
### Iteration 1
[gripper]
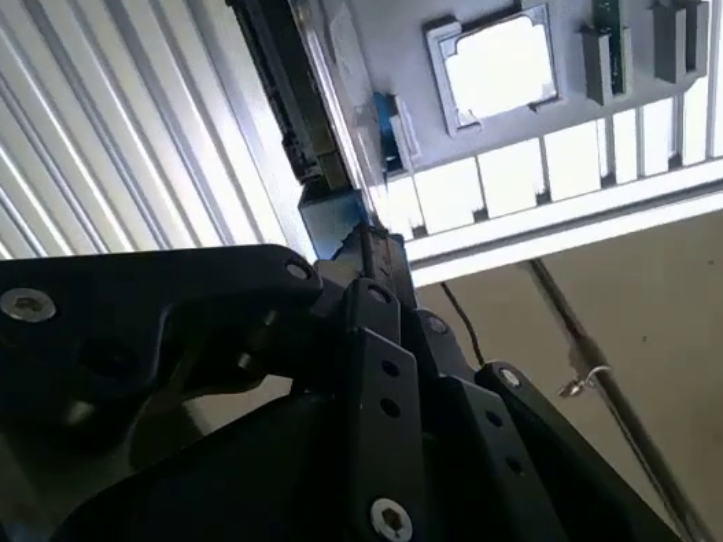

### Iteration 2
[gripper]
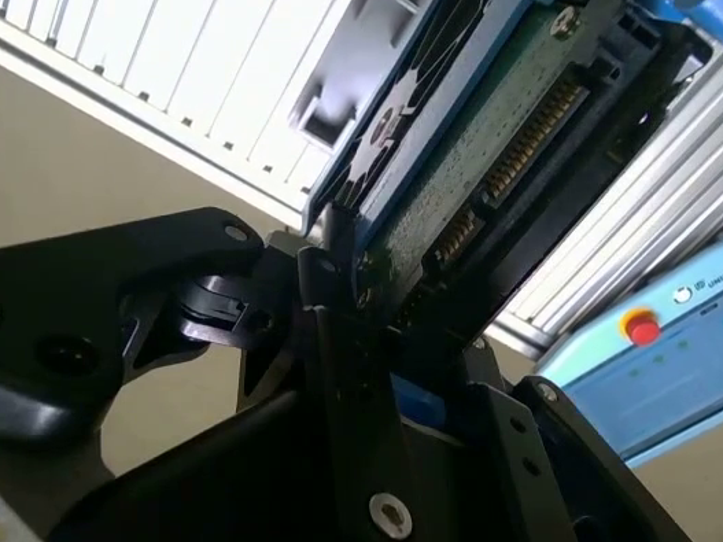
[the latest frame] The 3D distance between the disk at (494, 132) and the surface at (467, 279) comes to 3.0cm.
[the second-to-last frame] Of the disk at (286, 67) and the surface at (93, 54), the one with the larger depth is the surface at (93, 54).
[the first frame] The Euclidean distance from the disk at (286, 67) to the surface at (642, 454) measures 47.6cm.
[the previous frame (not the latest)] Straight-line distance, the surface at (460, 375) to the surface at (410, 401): 2.6cm.
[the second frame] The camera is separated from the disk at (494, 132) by 10.9cm.
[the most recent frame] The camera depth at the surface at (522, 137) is 10.2cm.
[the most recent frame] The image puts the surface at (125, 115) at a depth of 48.0cm.
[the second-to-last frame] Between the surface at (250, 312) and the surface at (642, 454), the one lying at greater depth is the surface at (642, 454).
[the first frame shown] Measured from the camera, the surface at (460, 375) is 11.1cm away.
